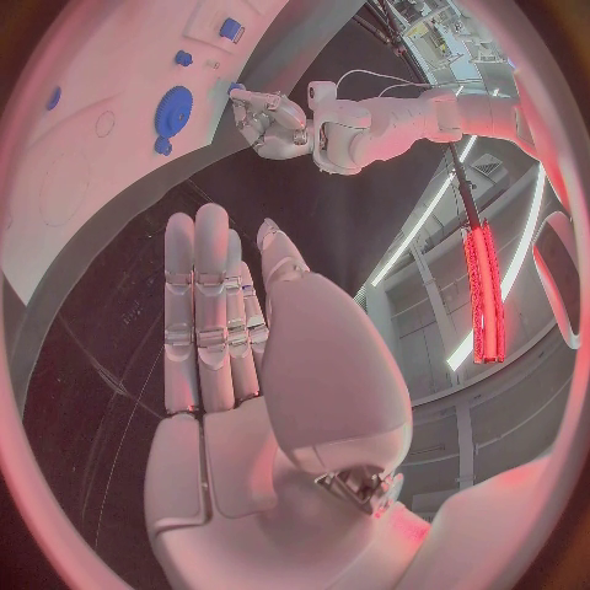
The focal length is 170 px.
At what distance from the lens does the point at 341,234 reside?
114.1 cm

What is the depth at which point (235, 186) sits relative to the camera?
2.838 ft

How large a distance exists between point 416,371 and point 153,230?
10.598ft

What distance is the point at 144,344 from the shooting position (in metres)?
0.503

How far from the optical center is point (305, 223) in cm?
106.7

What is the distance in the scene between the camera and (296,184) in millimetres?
933

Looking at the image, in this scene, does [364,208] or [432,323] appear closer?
[364,208]

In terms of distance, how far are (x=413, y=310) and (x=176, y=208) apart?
319.6 cm

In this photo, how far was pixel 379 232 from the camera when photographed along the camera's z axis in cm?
116.2

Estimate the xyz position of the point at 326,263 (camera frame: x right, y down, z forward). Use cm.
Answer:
(28.5, -19.0, 125.6)

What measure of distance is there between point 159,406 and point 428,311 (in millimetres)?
3256

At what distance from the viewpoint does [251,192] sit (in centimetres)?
90.6

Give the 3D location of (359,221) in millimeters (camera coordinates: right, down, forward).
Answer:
(511, -423, 1103)

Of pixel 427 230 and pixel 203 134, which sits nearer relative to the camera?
pixel 203 134

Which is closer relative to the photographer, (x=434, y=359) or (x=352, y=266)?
(x=352, y=266)

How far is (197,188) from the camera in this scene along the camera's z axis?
0.788 m

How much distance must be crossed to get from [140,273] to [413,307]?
10.807 feet

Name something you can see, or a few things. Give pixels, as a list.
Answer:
- board (100, 75)
